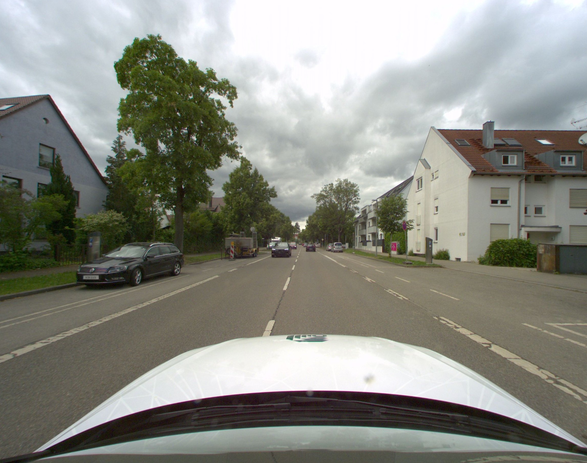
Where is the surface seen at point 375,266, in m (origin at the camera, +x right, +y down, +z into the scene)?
(5.51, 2.32, 16.21)

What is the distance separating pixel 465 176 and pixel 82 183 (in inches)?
1263

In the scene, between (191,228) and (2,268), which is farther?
(191,228)

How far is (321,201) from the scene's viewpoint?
178 ft

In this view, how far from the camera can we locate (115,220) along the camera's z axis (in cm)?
1605

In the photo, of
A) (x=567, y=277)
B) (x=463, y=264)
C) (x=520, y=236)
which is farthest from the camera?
(x=520, y=236)

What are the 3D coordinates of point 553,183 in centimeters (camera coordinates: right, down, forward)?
(1953, -354, 1791)

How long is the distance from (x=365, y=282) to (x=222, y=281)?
18.7 ft

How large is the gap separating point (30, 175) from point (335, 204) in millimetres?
43459

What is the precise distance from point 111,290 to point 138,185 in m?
10.1

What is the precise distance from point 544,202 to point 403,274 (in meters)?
15.9

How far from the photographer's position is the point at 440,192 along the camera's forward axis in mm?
22126

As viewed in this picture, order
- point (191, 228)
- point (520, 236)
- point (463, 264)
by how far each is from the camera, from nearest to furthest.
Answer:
1. point (463, 264)
2. point (520, 236)
3. point (191, 228)

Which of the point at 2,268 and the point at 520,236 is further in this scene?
the point at 520,236

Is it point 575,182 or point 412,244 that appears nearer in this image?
point 575,182

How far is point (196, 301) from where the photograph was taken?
6.50m

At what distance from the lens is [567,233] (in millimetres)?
17392

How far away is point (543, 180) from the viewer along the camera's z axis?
18423mm

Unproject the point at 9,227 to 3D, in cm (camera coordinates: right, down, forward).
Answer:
(-1276, -14, 1169)

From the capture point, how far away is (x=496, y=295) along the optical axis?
6.85 m

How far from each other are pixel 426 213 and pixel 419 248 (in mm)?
3668

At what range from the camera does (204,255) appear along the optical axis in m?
26.4

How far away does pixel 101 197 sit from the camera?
2454 cm
